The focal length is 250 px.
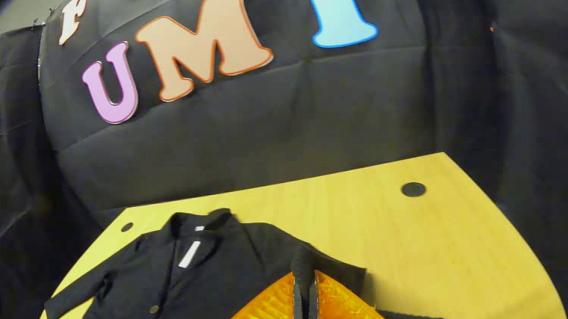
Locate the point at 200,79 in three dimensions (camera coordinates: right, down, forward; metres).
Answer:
(-0.240, -0.266, 0.659)

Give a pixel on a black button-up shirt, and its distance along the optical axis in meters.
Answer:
(152, 288), 0.383 meters

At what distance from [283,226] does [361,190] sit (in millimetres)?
203

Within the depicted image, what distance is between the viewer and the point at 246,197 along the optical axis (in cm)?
68.5

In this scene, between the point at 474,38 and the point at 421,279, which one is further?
the point at 474,38

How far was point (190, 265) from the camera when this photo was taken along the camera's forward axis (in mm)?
443

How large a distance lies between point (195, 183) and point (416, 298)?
2.433 ft

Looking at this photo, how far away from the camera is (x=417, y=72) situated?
1.799 ft

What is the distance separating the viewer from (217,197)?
742 millimetres

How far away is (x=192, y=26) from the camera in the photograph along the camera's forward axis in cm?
58.4

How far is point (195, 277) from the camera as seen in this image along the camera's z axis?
1.322ft

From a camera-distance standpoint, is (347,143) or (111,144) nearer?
(347,143)

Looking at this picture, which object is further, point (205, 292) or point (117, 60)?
point (117, 60)

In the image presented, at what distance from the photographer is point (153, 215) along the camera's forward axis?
0.747 meters

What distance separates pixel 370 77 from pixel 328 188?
0.341 m

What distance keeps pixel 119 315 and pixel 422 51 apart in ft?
3.194

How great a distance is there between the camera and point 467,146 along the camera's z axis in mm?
617

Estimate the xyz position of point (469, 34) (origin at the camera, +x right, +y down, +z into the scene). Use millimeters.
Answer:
(501, -429, 470)

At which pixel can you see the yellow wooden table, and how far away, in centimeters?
(424,250), 32.5 centimeters
